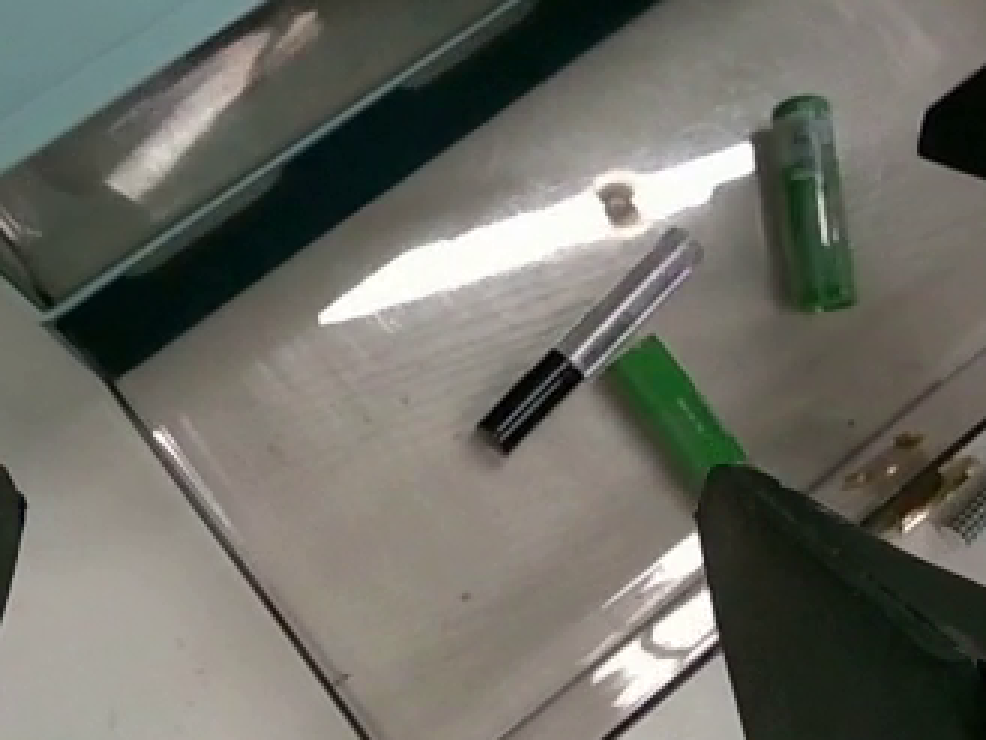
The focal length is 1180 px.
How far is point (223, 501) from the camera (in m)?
0.358
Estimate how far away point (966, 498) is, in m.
0.367
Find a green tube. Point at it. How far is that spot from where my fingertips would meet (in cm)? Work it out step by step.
Where the fingertips would meet: pixel (375, 492), depth ≈ 14.9 cm
Green tube: pixel (816, 250), depth ≈ 37.0 cm
Forward = object depth - fingertip depth = 37.0 - 14.9 = 22.1 cm
Right of the fingertips ≈ 13.1 cm
Down from the fingertips ≈ -5.2 cm
Straight-line distance = sqrt(forward^2 + right^2 + down^2) = sqrt(22.1^2 + 13.1^2 + (-5.2)^2) = 26.2 cm
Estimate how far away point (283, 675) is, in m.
0.348
